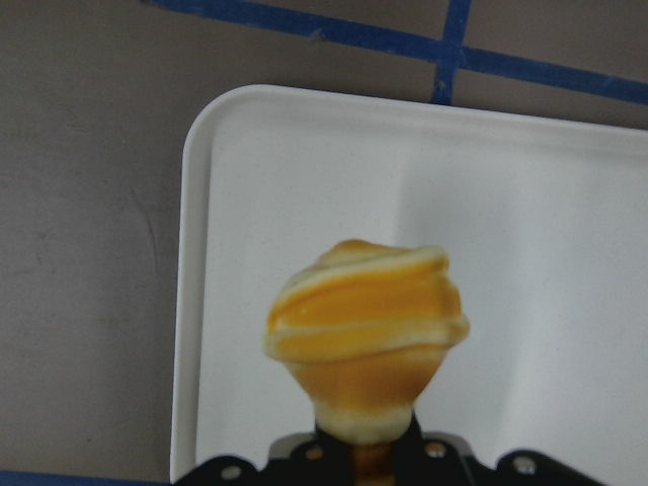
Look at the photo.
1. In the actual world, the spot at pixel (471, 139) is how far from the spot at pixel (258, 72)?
About 4.1 in
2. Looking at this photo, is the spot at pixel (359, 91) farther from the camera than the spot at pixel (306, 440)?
Yes
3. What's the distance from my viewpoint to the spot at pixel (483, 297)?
About 9.5 in
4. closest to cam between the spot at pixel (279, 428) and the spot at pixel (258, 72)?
The spot at pixel (258, 72)
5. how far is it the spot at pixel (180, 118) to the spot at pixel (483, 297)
About 6.7 in
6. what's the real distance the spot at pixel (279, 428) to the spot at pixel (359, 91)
About 6.8 in
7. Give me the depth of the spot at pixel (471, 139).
About 8.8 in
